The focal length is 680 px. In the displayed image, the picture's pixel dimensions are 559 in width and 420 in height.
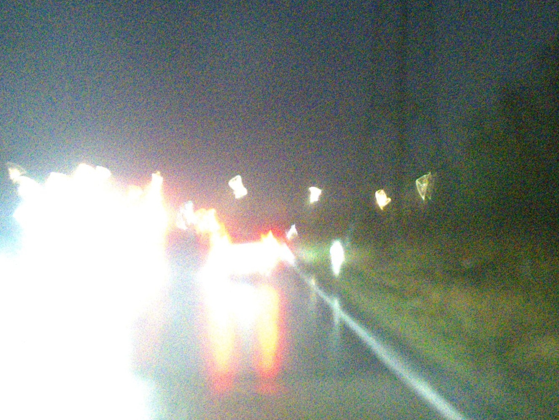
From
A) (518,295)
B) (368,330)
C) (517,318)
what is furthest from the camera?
(518,295)

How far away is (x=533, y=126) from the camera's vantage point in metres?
19.7

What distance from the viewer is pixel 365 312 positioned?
1330cm

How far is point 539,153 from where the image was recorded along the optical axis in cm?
1917

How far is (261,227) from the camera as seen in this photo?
1815cm

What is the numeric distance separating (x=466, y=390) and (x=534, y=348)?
2727mm

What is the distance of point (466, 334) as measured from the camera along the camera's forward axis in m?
10.5

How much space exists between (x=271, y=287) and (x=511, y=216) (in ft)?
25.9

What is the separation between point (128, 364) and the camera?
24.7 feet

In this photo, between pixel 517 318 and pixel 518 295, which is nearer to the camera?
pixel 517 318

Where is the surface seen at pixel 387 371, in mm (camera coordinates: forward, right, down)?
(7522, 1198, 1699)

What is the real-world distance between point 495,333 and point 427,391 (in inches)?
185

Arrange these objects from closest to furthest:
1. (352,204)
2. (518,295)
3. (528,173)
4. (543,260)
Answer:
(518,295) < (543,260) < (528,173) < (352,204)

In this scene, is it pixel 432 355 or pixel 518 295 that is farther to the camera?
pixel 518 295

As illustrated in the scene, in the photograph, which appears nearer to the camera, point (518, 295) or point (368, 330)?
point (368, 330)

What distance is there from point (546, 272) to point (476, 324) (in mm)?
5403

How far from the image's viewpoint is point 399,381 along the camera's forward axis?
268 inches

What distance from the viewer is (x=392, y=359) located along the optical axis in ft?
26.4

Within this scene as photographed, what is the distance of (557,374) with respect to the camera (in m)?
7.44

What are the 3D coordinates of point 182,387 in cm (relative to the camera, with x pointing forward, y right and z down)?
(665, -95, 166)

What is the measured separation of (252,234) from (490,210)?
28.4 ft

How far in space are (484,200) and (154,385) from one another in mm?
17985

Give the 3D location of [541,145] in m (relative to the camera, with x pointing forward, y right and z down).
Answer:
(18.48, 7.09, -1.67)
